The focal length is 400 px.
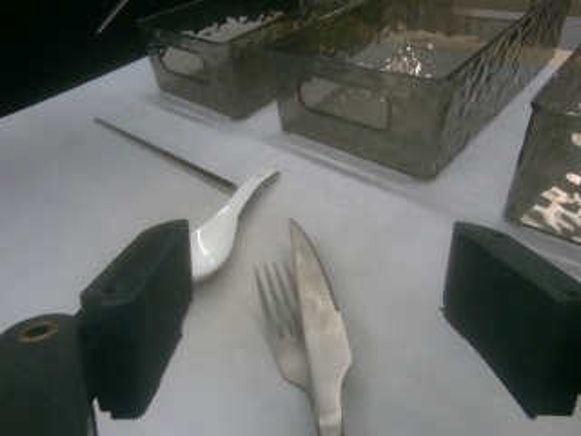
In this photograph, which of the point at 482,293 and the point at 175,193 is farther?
the point at 175,193

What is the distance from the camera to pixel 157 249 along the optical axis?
3.19 inches

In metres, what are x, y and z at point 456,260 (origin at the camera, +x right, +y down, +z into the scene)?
(0.040, 0.010, 0.096)

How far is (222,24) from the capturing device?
0.491 metres

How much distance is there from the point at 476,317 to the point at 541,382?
20 millimetres

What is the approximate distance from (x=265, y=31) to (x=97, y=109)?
22.5cm

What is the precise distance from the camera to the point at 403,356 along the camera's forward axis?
19.2 cm

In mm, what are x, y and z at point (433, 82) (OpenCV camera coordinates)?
(85, -80, 236)

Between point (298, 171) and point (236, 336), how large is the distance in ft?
0.488

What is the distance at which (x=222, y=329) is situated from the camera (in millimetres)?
215

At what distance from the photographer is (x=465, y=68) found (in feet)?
0.801

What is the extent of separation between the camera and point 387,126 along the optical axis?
27.6 cm

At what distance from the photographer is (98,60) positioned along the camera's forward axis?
0.781m

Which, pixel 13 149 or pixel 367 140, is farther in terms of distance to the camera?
pixel 13 149

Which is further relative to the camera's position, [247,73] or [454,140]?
[247,73]

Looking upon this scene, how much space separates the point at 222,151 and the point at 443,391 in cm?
25.6

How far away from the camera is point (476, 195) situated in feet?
0.882

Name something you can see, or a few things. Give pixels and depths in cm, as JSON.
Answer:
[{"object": "fork", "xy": [278, 315], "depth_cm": 21.7}, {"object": "knife", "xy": [316, 309], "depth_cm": 19.7}]
